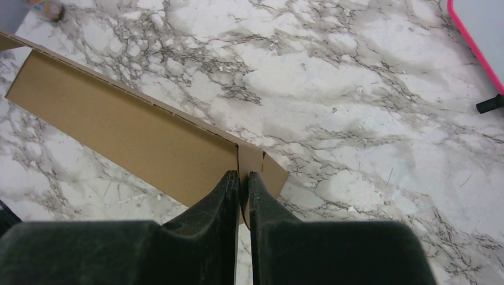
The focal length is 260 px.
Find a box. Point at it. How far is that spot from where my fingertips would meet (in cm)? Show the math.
Where the fingertips would meet: at (244, 176), depth ≈ 14.9 cm
Box: at (165, 145), depth ≈ 19.5 cm
Ahead = object depth - fingertip depth = 19.5 - 14.9 = 4.6 cm
Right of the fingertips ≈ -6.1 cm
Down from the fingertips ≈ -1.8 cm
Total distance = √(ahead² + right² + down²) = √(4.6² + (-6.1)² + (-1.8)²) = 7.8 cm
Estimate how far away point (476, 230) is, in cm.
29.5
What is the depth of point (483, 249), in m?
0.29
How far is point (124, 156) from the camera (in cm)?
20.5
